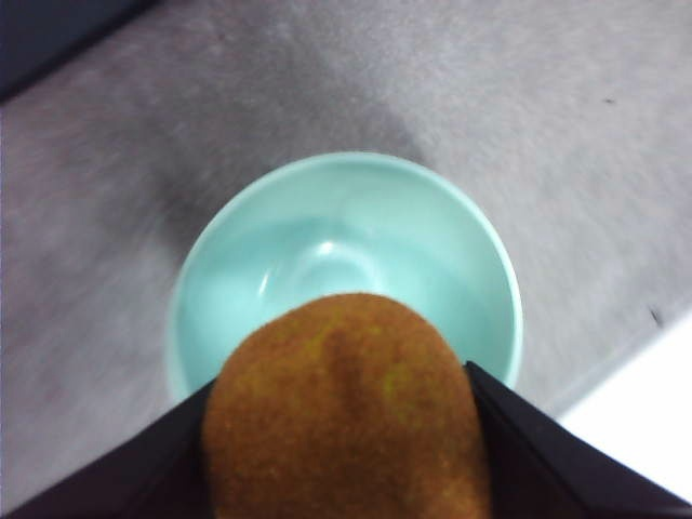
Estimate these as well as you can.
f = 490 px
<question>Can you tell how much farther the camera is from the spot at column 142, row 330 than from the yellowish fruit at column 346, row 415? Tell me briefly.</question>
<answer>Approximately 13.2 centimeters.</answer>
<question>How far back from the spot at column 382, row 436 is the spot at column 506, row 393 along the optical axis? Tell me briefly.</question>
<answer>Around 2.5 centimeters, I think.</answer>
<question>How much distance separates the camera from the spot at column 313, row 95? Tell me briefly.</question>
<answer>About 21.6 centimeters.</answer>
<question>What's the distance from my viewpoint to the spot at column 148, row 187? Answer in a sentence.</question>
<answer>That's 20.8 centimeters.</answer>
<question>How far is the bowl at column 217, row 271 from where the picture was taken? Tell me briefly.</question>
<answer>Looks like 18.3 centimeters.</answer>
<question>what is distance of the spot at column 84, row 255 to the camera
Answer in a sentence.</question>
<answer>It's roughly 20.6 centimeters from the lens.</answer>
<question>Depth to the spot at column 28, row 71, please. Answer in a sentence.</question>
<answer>It's 19.7 centimeters away.</answer>
